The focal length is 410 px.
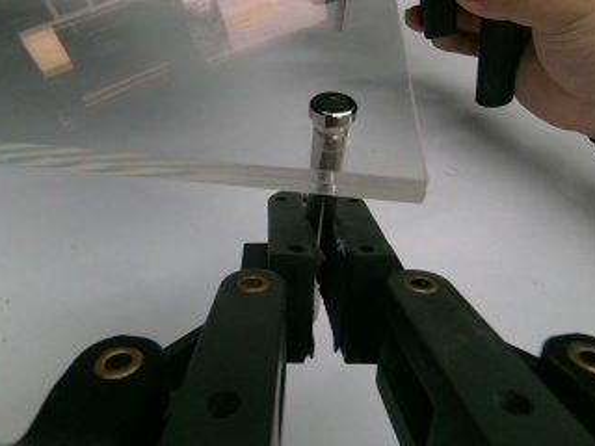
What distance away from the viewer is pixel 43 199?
0.16m

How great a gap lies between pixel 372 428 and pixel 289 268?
9.9cm

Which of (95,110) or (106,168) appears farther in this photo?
(95,110)

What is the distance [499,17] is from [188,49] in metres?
0.17

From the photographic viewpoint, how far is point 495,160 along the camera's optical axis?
277 millimetres

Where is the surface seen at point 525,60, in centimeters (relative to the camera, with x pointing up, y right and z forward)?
(9.9, 13.8, 24.7)

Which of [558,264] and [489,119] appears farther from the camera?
[489,119]

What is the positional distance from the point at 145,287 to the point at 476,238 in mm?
173

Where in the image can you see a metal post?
(330, 140)

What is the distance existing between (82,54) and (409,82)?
22.0cm

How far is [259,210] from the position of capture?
0.19 meters

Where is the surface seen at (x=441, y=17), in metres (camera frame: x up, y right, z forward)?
(0.118, 0.083, 0.233)

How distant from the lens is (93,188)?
6.65 inches

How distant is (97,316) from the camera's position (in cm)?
13.9

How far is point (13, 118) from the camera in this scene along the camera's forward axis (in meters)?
0.18

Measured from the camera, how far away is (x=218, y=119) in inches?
8.55

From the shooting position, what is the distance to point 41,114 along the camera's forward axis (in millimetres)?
184

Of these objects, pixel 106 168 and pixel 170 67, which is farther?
pixel 170 67
